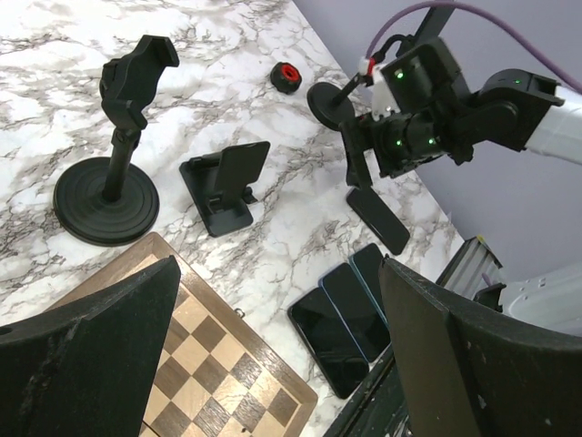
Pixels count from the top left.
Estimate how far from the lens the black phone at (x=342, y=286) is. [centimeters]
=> roughly 55.2 centimeters
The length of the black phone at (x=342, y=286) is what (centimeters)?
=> roughly 14.5 centimeters
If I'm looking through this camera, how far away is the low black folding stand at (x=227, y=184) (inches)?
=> roughly 17.5 inches
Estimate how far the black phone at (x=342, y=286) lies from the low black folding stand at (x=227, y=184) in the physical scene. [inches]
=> roughly 9.5 inches
